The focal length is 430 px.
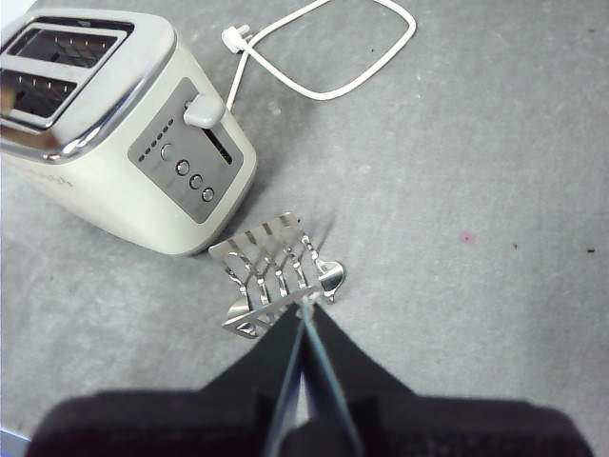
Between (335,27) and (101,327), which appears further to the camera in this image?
(335,27)

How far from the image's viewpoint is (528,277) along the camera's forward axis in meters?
0.337

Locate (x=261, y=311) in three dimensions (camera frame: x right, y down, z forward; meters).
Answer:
(-0.039, 0.064, 0.325)

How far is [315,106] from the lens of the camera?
0.504m

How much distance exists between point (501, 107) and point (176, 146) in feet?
1.013

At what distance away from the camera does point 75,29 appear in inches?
15.07

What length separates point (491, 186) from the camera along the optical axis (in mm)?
384

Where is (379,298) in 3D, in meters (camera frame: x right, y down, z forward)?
(0.057, 0.061, 0.366)

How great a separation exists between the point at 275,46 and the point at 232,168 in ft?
0.830

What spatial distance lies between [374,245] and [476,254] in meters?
0.087

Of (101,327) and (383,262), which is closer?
(383,262)

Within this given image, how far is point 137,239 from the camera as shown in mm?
427

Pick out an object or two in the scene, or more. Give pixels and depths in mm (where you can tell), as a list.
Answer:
- button [183, 168]: 364 mm
- toaster [106, 125]: 300 mm
- white power cord [325, 96]
- rack [281, 271]: 406 mm

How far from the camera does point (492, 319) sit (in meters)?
0.331

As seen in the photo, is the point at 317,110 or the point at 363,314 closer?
the point at 363,314

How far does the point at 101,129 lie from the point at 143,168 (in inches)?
1.72

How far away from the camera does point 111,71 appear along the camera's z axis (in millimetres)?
324

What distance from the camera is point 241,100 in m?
0.550
